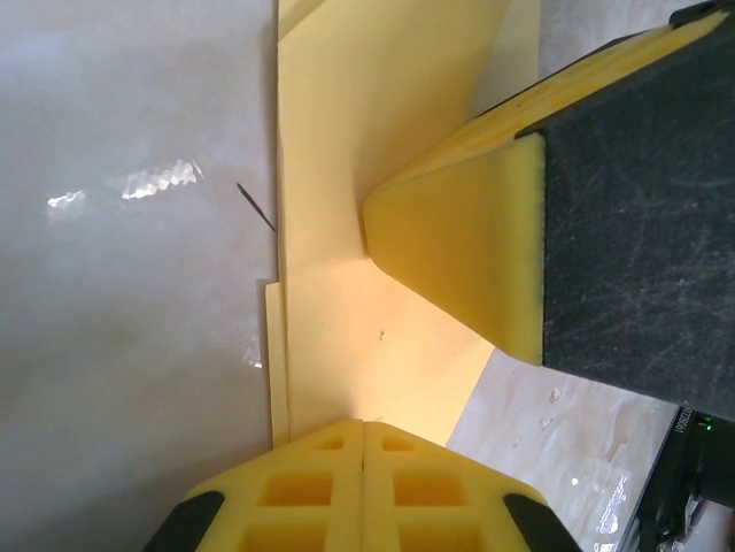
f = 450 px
Question: Compute the depth of point [139, 320] in camera coordinates. Measure in cm. Number only.
Answer: 6.4

Question: Give me the difference in range between point [504, 413] and point [253, 269], the first being farther. Measure in cm. Number only.
Answer: 6.8

Question: need distance point [439, 353] to point [160, 491]
Measure in cm. Number only.
Answer: 7.0

Question: Of point [160, 491] and point [439, 353], which has the smaller depth?
Answer: point [160, 491]

Question: Estimate depth: point [182, 353]. Measure in cm. Number only.
Answer: 6.9

Question: Depth to point [111, 353], please. Measure in cm. Number only.
Answer: 6.2

Question: Could you tell me how far apart point [253, 269] and point [111, 353] really are (cm)? Number only.
Answer: 2.5

Question: How much distance lies between point [139, 320] and point [504, 413], point to point (cm)? Number only.
Answer: 11.8

